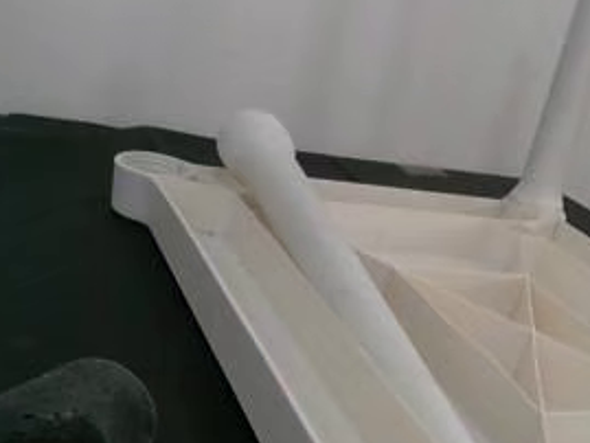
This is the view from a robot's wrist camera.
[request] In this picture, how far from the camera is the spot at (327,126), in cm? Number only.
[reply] 79.6
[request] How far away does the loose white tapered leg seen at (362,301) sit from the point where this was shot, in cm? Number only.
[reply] 38.6
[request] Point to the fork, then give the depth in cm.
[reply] no fork visible
